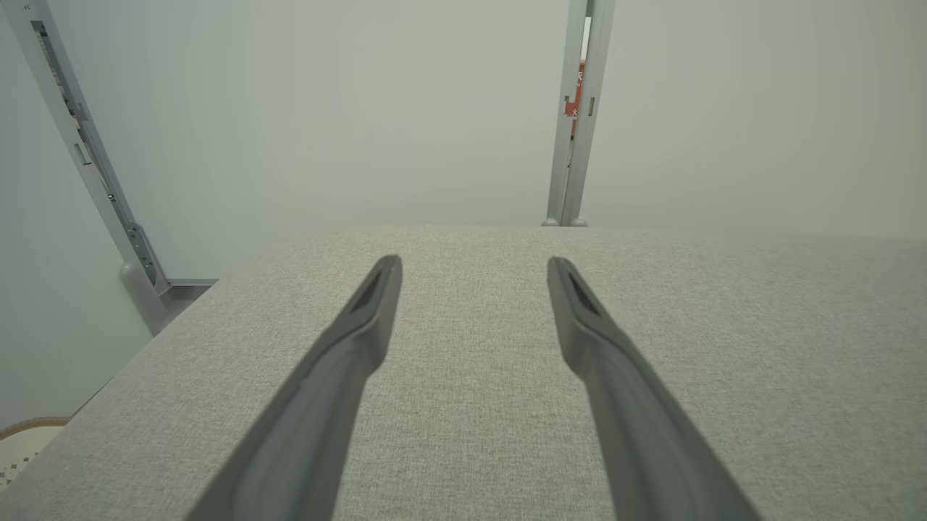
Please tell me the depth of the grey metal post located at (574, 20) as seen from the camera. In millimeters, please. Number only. 619
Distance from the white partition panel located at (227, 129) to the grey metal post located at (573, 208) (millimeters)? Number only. 751
